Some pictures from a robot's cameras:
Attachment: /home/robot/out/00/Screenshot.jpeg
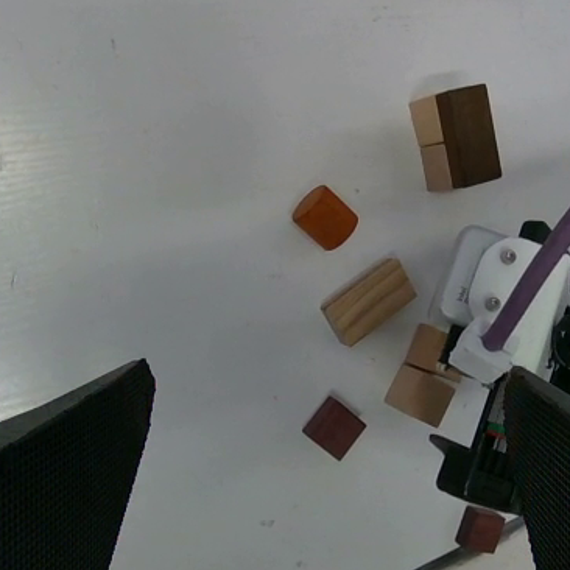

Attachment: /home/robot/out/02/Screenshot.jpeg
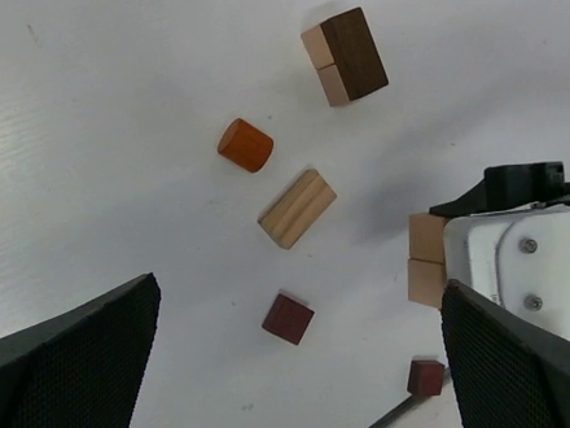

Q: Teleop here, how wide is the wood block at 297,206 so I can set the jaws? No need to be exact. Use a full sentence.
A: To fit around the wood block at 297,206, the fingers should spread 0.03 m.
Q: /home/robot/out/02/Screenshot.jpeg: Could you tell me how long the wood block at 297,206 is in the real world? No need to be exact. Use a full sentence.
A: At full length, the wood block at 297,206 measures close to 0.06 m.
